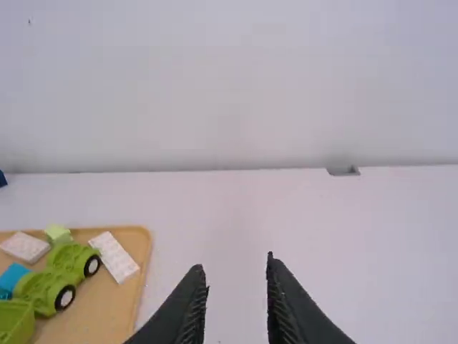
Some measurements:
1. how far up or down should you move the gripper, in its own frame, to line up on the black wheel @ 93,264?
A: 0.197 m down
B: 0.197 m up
A: 0.197 m down
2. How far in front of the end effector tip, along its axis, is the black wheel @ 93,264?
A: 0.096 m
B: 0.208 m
B: 0.208 m
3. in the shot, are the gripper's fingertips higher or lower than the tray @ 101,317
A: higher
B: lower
A: higher
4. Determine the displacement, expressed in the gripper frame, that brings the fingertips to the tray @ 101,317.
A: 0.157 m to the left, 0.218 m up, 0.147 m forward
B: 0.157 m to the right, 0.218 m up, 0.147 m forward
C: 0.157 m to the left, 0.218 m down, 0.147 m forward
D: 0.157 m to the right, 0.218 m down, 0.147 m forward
C: 0.157 m to the left, 0.218 m down, 0.147 m forward
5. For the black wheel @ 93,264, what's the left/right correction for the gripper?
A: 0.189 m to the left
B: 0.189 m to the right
A: 0.189 m to the left
